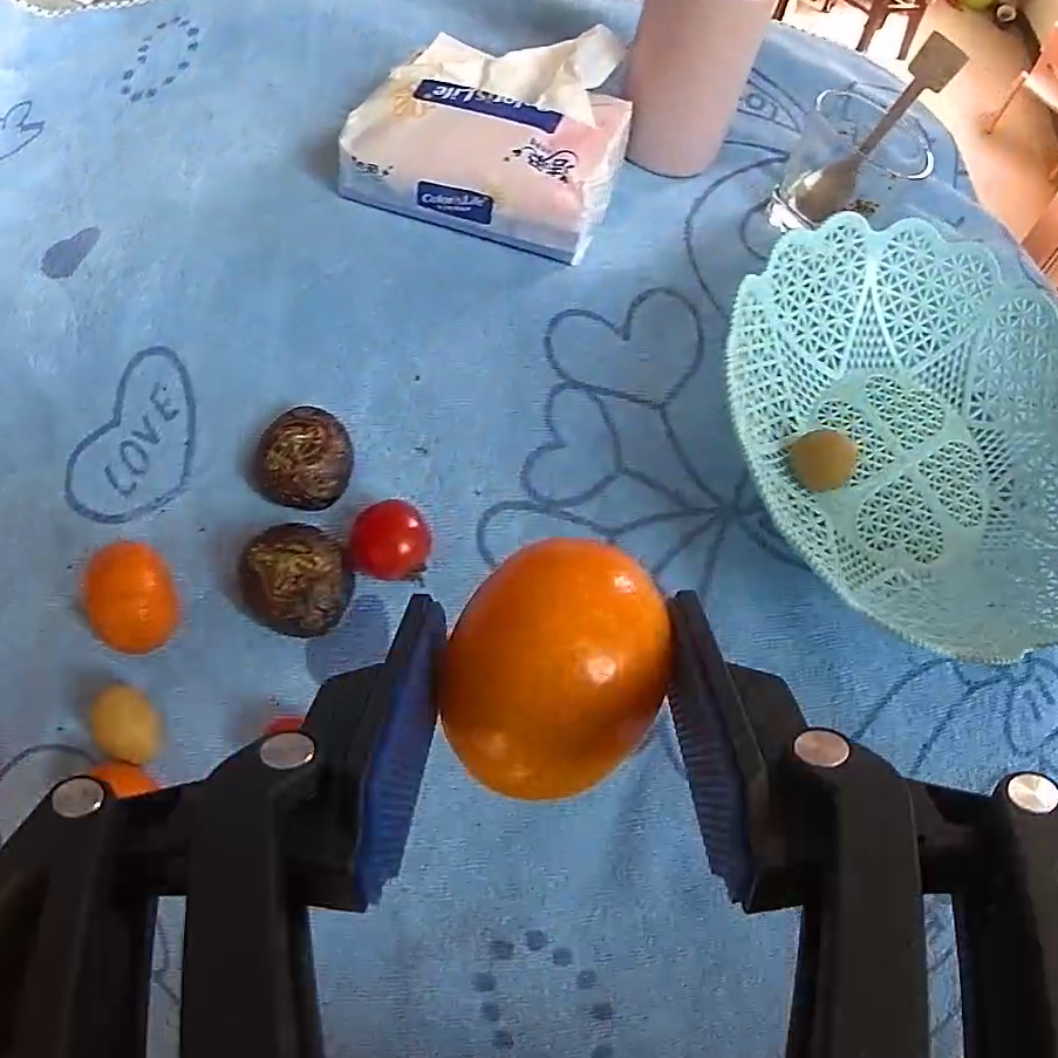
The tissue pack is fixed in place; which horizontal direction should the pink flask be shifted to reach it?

left

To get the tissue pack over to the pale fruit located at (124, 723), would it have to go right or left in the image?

left

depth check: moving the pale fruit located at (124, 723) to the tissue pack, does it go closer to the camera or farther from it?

farther

